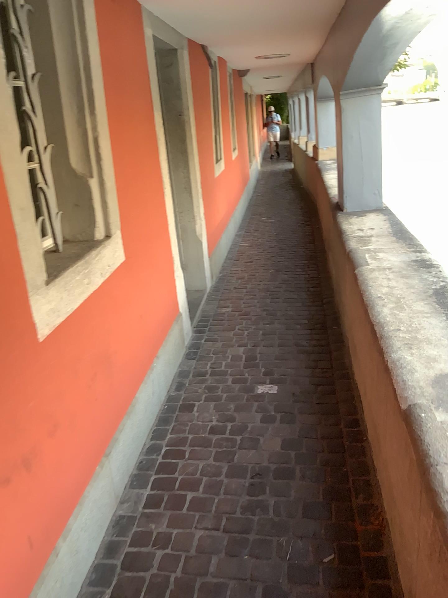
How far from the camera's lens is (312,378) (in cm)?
276

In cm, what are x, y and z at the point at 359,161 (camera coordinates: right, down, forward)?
(101, -102, 373)

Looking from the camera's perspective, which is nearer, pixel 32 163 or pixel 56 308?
pixel 56 308

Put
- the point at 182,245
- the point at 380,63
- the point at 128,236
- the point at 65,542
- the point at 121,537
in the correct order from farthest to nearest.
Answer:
the point at 182,245, the point at 380,63, the point at 128,236, the point at 121,537, the point at 65,542

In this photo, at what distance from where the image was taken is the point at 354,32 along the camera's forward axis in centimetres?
243

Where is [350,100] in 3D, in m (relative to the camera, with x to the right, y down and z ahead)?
(0.91, -1.43, 3.63)

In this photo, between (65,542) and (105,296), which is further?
(105,296)

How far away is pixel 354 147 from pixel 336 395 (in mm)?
2017

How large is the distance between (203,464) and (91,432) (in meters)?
0.58

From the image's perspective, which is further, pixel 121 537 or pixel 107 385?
pixel 107 385

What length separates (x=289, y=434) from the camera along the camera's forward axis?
7.52 feet

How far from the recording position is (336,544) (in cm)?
168

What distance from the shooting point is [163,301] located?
288 centimetres

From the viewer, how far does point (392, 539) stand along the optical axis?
1.57 meters

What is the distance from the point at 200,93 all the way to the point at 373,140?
5.02 feet

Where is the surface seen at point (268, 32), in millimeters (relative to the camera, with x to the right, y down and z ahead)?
(329, -2002, 3771)

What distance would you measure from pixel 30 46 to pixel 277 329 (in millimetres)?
2259

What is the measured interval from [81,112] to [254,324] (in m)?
2.01

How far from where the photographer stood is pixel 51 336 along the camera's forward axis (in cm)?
156

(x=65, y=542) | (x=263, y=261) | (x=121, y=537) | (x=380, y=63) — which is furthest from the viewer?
(x=263, y=261)

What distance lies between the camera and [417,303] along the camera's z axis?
2041mm

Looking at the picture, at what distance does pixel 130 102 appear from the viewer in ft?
7.68

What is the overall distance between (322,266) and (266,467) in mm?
2213
